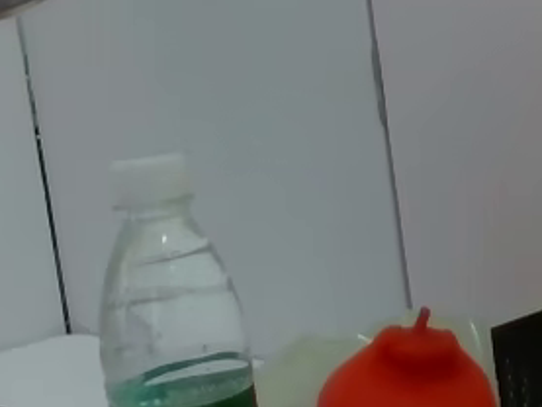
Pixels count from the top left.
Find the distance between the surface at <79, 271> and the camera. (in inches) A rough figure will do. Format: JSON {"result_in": 39}
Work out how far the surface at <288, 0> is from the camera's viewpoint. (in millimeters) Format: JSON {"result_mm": 757}
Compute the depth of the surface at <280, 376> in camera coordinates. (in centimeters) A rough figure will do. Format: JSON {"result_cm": 60}
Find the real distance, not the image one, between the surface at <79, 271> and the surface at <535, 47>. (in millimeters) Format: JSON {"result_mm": 496}
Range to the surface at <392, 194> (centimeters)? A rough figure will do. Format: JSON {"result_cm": 72}
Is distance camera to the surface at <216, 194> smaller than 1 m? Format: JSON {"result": true}
